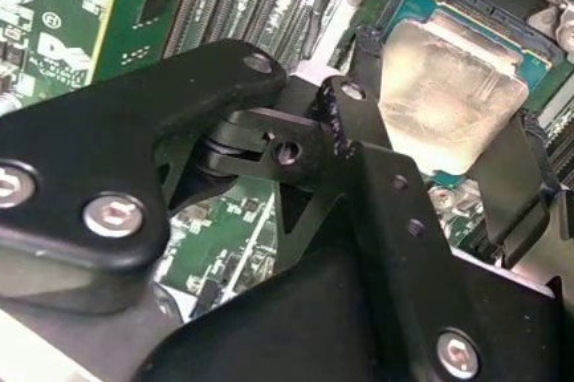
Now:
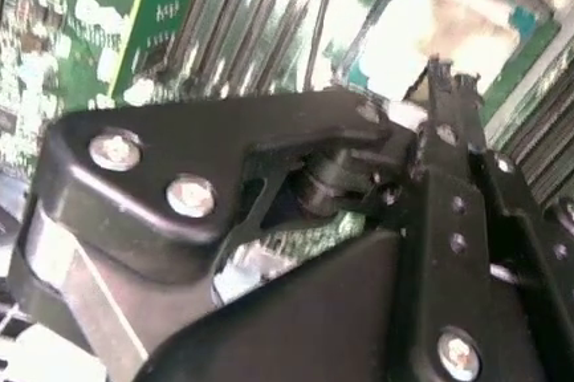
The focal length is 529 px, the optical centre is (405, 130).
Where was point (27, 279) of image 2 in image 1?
out of view
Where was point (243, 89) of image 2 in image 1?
hidden
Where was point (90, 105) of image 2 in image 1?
hidden
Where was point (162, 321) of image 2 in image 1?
on the gripper
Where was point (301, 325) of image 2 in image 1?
on the gripper
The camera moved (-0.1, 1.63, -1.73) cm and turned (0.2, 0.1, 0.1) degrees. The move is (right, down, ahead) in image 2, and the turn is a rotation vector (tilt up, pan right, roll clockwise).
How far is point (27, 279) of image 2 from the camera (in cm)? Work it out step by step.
In image 1: out of view, so can't triangulate
Estimated depth ≈ 7.4 cm
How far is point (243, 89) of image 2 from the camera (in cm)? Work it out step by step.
In image 1: hidden, so can't triangulate
Estimated depth ≈ 19.0 cm
